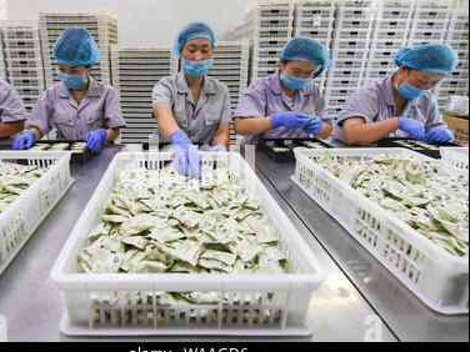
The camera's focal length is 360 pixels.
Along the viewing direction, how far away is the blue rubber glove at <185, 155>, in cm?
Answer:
Estimated at 113.9 centimeters.
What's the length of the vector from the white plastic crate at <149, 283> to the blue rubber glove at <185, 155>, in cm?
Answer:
Somewhere around 60.9 centimeters.
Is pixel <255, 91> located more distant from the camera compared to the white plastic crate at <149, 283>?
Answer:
yes
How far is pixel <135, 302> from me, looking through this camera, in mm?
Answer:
610 millimeters from the camera.
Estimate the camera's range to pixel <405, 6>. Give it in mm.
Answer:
1164 millimeters from the camera.
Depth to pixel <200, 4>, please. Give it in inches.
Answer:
It's 47.8 inches away.
